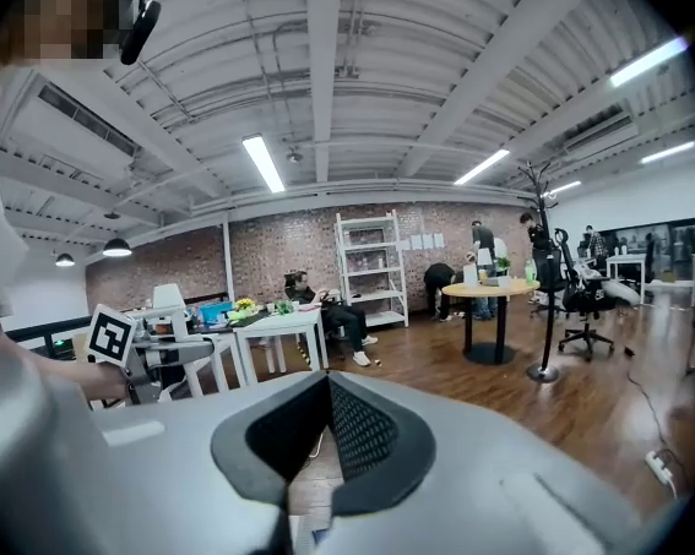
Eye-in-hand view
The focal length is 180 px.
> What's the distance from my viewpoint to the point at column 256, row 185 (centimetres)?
316
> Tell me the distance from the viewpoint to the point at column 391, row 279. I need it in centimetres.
366
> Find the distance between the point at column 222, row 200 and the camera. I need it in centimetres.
266
